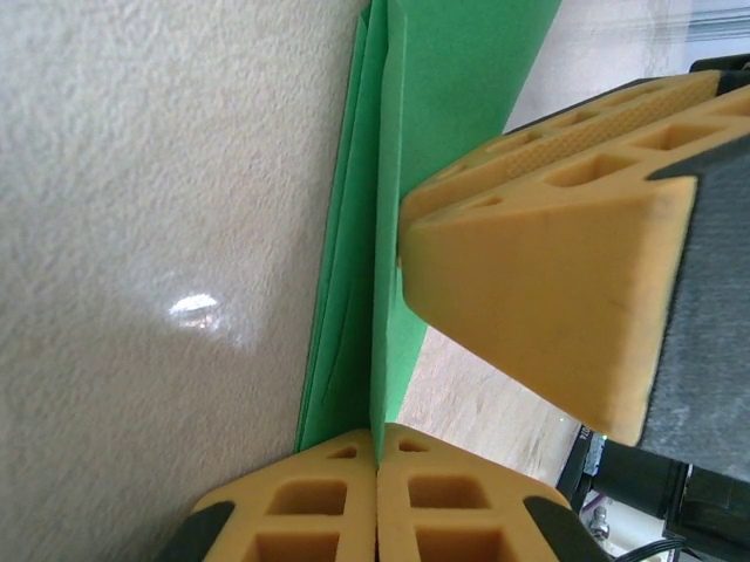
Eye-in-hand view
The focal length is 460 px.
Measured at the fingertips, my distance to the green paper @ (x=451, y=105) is 71 millimeters.
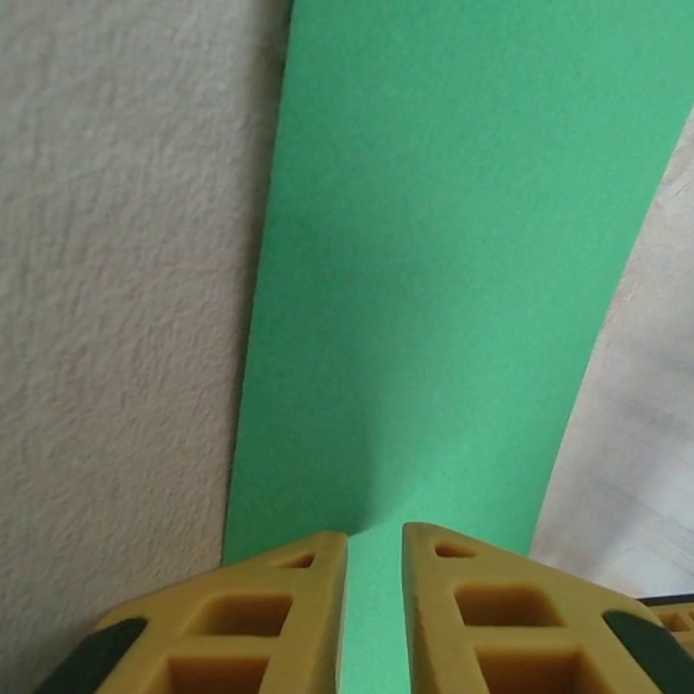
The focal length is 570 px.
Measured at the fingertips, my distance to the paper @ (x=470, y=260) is 50 millimeters.
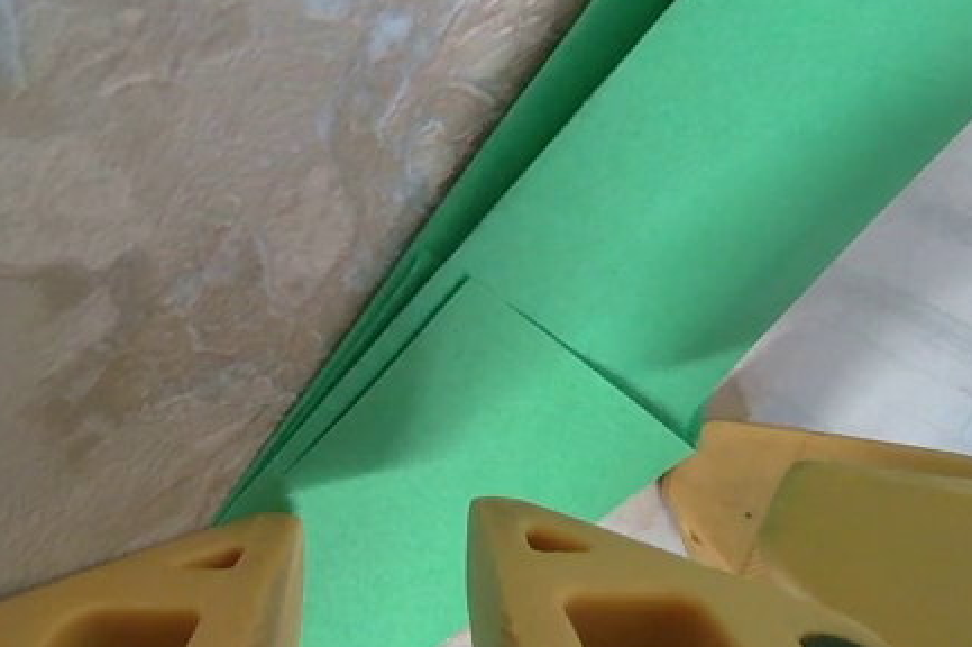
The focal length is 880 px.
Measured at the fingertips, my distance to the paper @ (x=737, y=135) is 68 millimeters.
